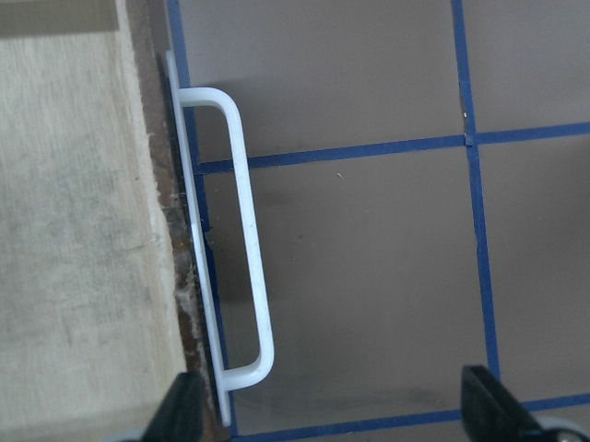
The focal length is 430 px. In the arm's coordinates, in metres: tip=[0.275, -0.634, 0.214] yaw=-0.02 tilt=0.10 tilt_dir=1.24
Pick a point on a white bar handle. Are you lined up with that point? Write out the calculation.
White bar handle: pixel (238, 378)
Going straight down, the gripper lands at: (305, 287)
Gap right in the picture: about -0.043 m
Gap up in the picture: about -0.029 m
Picture right, in the arm's axes = (cos(yaw), sin(yaw)) = (cos(-0.02), sin(-0.02)) = (1.000, -0.020)
Picture up, in the arm's axes = (-sin(yaw), cos(yaw)) = (0.020, 1.000)
Move = gap right * picture right + gap up * picture up = -0.043 * (1.000, -0.020) + (-0.029) * (0.020, 1.000) = (-0.044, -0.028) m
New position = tip + move = (0.275, -0.634) + (-0.044, -0.028) = (0.231, -0.662) m
Distance to move = sqrt((-0.044)^2 + (-0.028)^2) = 0.052 m
Lined up (within 0.02 m)? 0.052 >= 0.02, so no
